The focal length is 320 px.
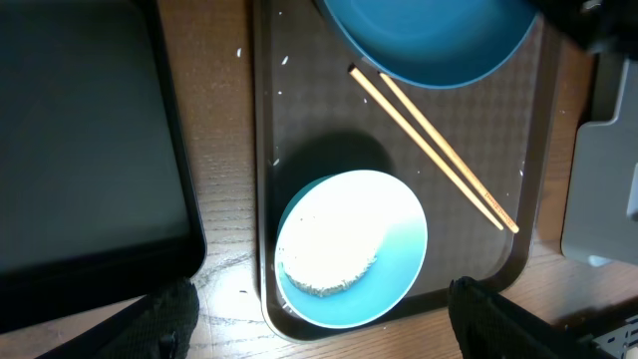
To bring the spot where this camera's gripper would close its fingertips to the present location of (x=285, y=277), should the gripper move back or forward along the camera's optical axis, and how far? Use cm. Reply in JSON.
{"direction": "forward", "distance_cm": 14.6}

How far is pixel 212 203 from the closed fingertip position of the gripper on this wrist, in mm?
167

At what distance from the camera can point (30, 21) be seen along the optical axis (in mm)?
181

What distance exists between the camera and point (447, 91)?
29.3 centimetres

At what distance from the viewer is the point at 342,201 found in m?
0.266

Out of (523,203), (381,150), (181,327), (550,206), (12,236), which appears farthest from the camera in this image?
(550,206)

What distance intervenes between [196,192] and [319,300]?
129 millimetres

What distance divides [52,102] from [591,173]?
1.641 ft

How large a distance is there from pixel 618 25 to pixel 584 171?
24.5 cm

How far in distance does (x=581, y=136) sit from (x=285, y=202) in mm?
352

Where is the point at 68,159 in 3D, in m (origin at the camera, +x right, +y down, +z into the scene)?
(-0.159, -0.013, 0.200)

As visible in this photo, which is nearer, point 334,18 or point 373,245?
point 334,18

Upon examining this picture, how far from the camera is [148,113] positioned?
0.694 feet

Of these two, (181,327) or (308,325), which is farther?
(308,325)

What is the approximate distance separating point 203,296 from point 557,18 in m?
0.320

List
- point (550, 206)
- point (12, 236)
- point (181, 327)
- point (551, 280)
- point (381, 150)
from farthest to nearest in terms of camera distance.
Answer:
point (551, 280) → point (550, 206) → point (381, 150) → point (12, 236) → point (181, 327)

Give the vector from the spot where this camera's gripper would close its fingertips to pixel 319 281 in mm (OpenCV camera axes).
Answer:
(-1, 51, 177)

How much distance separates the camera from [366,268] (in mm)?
289

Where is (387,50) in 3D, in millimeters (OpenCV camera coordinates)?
(52, -103, 257)

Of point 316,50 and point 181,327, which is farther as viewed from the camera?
point 316,50

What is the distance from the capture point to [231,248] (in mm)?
253

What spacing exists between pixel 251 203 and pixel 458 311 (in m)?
0.186

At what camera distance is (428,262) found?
1.073ft

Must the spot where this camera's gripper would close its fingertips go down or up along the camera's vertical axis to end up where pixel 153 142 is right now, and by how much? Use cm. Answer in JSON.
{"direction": "up", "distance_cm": 5.9}

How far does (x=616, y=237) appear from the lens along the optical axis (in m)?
0.351

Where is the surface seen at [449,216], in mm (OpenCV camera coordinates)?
(128, 37, 324)

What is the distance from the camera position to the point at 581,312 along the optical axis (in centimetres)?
45.2
